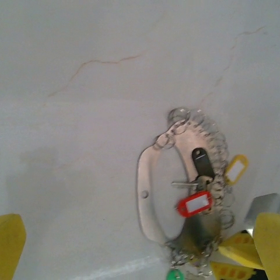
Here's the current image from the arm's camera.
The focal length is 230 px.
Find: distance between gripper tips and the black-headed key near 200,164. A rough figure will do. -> 0.21 m
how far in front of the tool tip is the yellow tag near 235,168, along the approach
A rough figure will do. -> 0.20 m
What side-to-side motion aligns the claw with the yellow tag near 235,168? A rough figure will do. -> 0.14 m right
